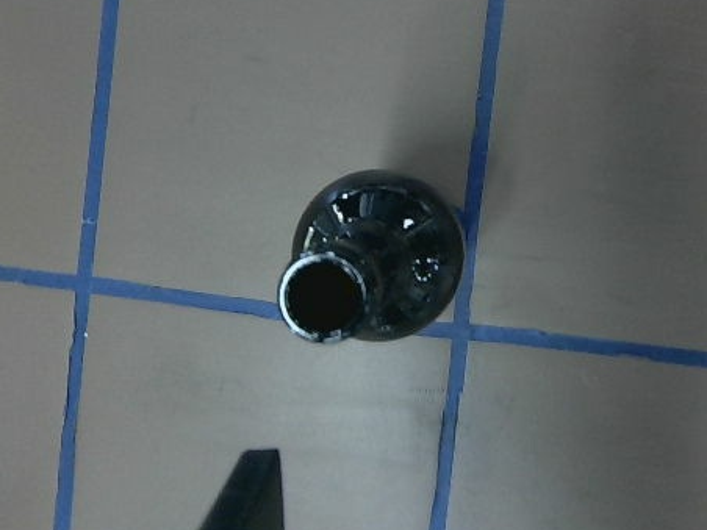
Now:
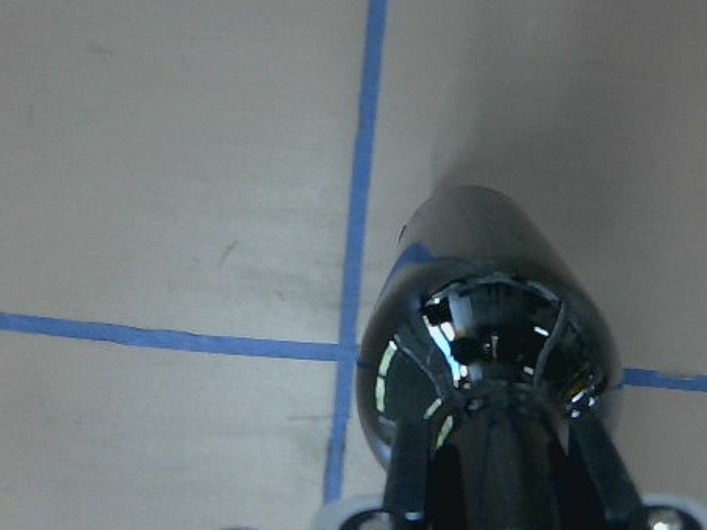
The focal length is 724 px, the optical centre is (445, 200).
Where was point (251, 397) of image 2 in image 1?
[373, 370]
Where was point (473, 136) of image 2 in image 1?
[577, 138]
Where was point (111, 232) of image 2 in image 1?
[258, 218]
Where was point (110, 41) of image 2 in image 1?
[266, 54]
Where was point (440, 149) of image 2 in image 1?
[547, 149]
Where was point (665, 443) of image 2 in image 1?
out of view
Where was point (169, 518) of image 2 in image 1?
[295, 480]
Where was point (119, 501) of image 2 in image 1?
hidden
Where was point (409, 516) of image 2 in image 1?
on the gripper
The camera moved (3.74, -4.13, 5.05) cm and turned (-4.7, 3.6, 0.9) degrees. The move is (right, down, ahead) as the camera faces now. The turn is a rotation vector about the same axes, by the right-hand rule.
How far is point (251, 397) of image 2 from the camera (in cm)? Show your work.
Match in image 1: (373, 370)
Lens distortion: small
With the camera's turn undone = (373, 370) rotated by (4.7, -3.6, -0.9) degrees = (330, 311)
Shift in y = 311 - 397 = -86 px
Pixels from centre = 311 - 200 = 111 px
Depth = (focal length * move down - pixels from centre * move ahead) / shift = (724 * (-4.13) - 111 * 5.05) / (-86) = (-2990.12 - 560.55) / (-86) = -3550.67 / (-86) = 41.3 cm
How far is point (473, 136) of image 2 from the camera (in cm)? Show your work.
Match in image 1: (577, 138)
Lens distortion: small
With the camera's turn undone = (577, 138) rotated by (4.7, -3.6, -0.9) degrees = (530, 77)
Shift in y = 77 - 136 = -59 px
Pixels from centre = 77 - 200 = -123 px
Depth = (focal length * move down - pixels from centre * move ahead) / shift = (724 * (-4.13) - (-123) * 5.05) / (-59) = (-2990.12 - (-621.15)) / (-59) = -2368.97 / (-59) = 40.2 cm
